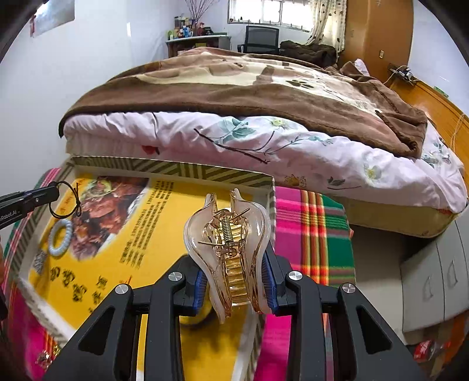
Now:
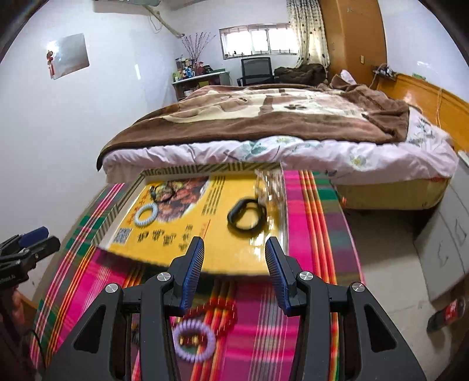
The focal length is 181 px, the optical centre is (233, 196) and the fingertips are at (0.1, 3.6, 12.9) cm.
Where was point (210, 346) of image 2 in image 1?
out of view
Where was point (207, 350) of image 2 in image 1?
out of view
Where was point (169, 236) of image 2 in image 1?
[79, 288]
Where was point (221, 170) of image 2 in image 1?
[168, 172]
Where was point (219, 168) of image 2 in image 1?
[166, 168]
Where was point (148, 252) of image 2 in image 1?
[59, 302]
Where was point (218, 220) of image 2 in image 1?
[144, 279]
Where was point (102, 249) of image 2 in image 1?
[22, 280]
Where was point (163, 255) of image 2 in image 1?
[71, 315]
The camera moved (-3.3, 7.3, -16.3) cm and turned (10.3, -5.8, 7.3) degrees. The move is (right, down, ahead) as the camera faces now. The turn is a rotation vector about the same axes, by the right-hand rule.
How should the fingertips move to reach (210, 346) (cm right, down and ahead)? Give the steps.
Same point in image 1: out of view, so can't triangulate
Depth by eye ≈ 14.1 cm
Right of the camera ≈ -2.4 cm
Down from the camera ≈ 15.8 cm
Offset = (right, down, depth) - fingertips = (-2.4, 15.8, 14.1) - (0.1, 3.6, 12.9) = (-2.5, 12.2, 1.2) cm
Between the fingers? no
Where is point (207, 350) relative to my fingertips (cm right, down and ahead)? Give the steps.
Same point in image 1: out of view, so can't triangulate
Depth by eye ≈ 13.9 cm
Right of the camera ≈ -2.7 cm
Down from the camera ≈ 16.4 cm
Offset = (right, down, depth) - fingertips = (-2.7, 16.4, 13.9) - (0.1, 3.6, 12.9) = (-2.8, 12.8, 1.0) cm
Between the fingers? no
